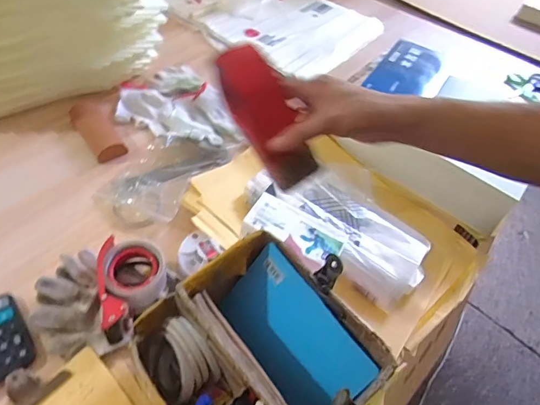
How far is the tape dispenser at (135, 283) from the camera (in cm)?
60.4
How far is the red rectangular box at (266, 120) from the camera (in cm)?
45.5
